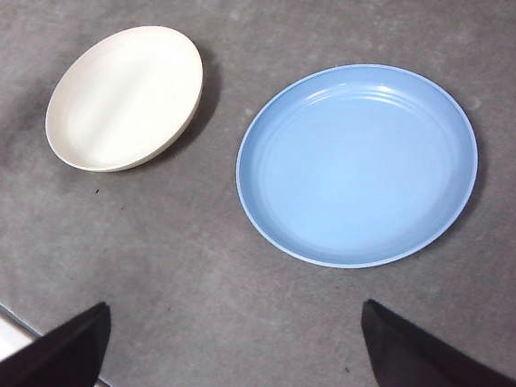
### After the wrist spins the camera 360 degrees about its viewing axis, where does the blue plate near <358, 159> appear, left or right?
right

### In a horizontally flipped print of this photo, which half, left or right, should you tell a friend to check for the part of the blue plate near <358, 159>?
left

